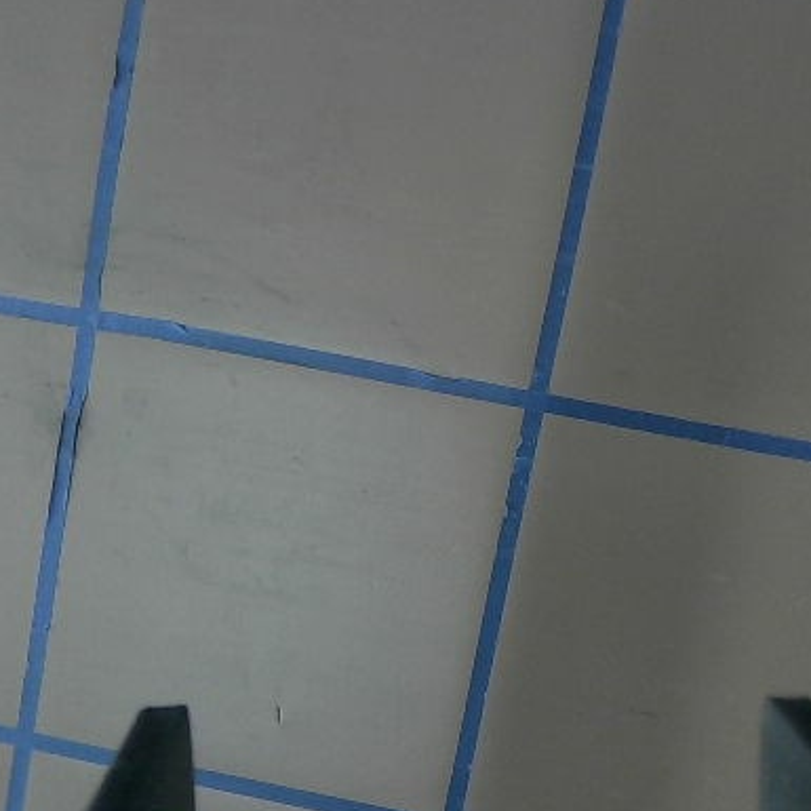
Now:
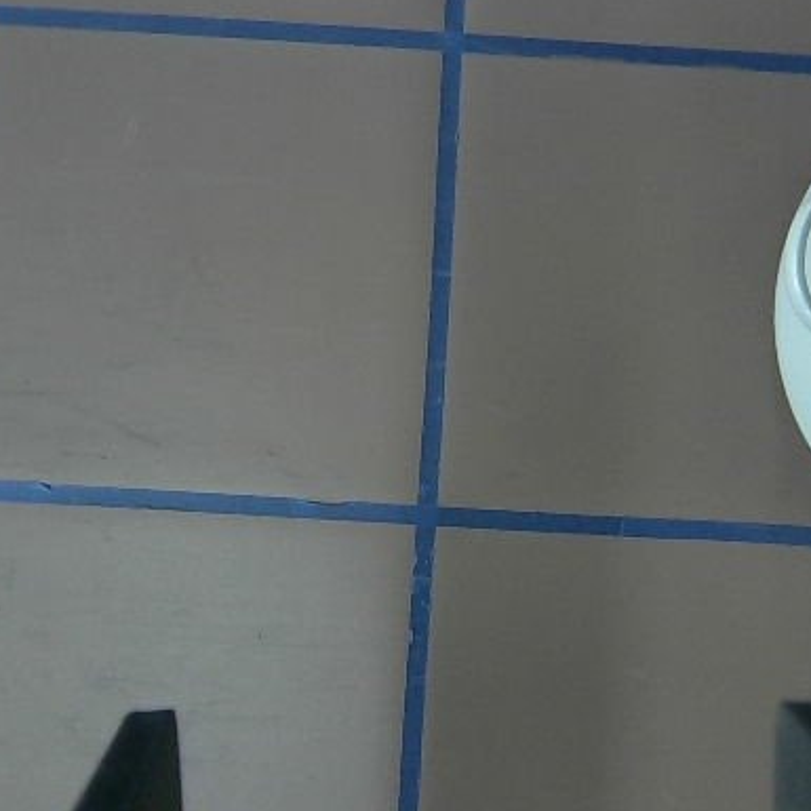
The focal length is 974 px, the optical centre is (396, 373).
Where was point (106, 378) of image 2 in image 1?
[247, 231]
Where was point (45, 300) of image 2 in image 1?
[197, 149]
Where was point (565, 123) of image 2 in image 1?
[732, 26]
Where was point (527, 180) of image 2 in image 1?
[684, 81]
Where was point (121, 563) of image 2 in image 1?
[243, 408]
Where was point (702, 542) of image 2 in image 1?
[803, 462]
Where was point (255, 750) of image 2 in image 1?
[348, 595]
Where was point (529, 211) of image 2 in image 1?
[682, 113]
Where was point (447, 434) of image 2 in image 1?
[567, 326]
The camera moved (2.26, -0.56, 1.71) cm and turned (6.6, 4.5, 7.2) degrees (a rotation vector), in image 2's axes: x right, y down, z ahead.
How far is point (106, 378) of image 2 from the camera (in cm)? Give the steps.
Same point in image 1: (247, 231)
Lens distortion: small
With the camera's turn undone = (247, 231) rotated by (-6.6, -4.5, -7.2) degrees = (160, 367)
Shift in x = 160 - 106 = 54 px
Pixels from centre = 160 - 396 = -236 px
Depth = (focal length · move right - pixels from centre · move ahead) / shift = (974 · 2.26 - (-236) · 1.71) / 54 = (2201.24 - (-403.56)) / 54 = 2604.8 / 54 = 48.2 cm
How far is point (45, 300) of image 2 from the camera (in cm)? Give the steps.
Same point in image 1: (197, 149)
Lens distortion: small
With the camera's turn undone = (197, 149) rotated by (-6.6, -4.5, -7.2) degrees = (101, 292)
Shift in x = 101 - 45 = 56 px
Pixels from centre = 101 - 396 = -295 px
Depth = (focal length · move right - pixels from centre · move ahead) / shift = (974 · 2.26 - (-295) · 1.71) / 56 = (2201.24 - (-504.45)) / 56 = 2705.69 / 56 = 48.3 cm
